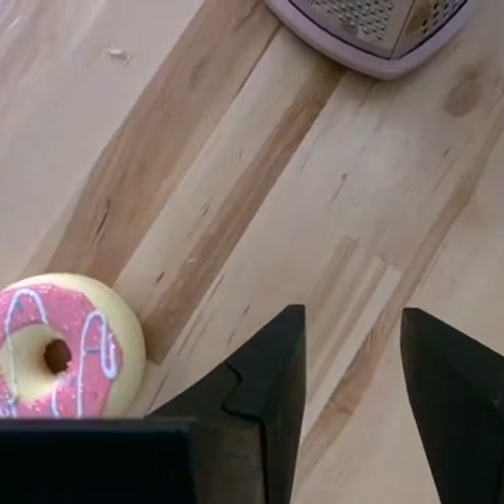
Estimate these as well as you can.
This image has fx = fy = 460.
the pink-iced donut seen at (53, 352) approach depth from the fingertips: 0.109 m.
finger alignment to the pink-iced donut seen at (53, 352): 0.148 m left, then 0.073 m down.
